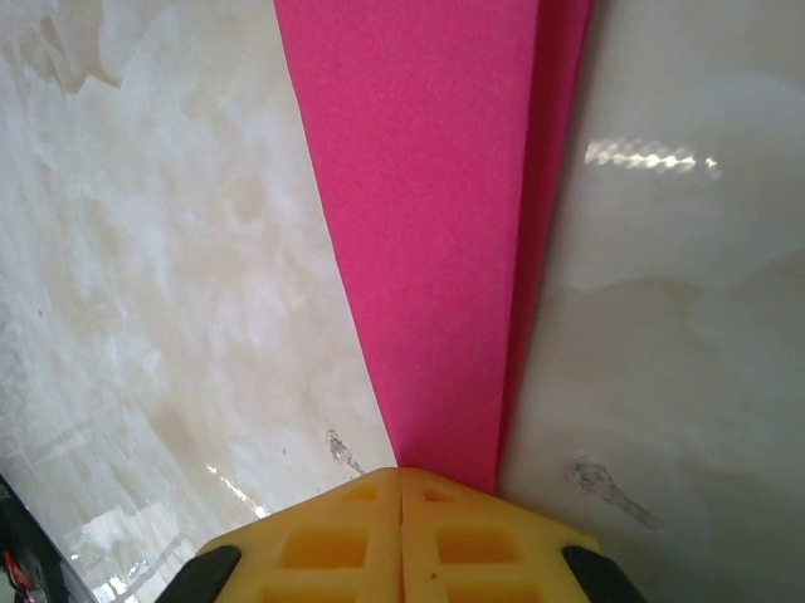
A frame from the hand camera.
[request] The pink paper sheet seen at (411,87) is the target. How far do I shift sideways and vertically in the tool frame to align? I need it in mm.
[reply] right 1 millimeter, then up 70 millimeters
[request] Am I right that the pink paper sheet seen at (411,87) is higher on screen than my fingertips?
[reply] yes
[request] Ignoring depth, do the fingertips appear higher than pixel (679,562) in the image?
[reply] yes
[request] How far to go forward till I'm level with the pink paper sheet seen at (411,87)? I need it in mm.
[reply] 6 millimeters
